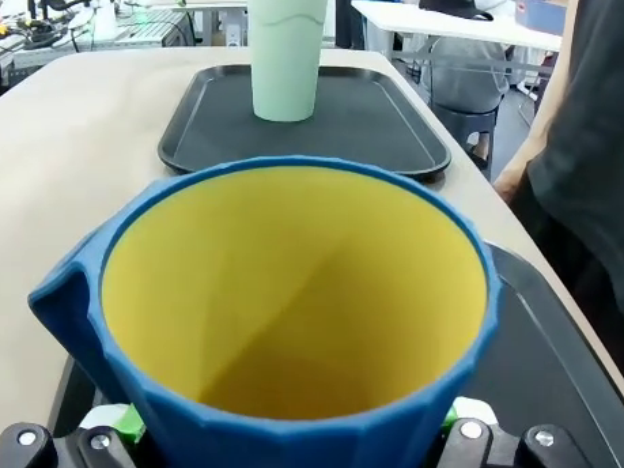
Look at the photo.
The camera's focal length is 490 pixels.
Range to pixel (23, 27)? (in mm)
1696 millimetres

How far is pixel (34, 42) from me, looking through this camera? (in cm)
156.3 centimetres

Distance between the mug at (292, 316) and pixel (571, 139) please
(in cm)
32.9 centimetres

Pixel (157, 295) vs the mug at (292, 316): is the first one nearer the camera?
yes

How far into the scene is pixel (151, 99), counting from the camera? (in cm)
57.8 centimetres

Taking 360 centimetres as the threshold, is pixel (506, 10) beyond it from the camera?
no

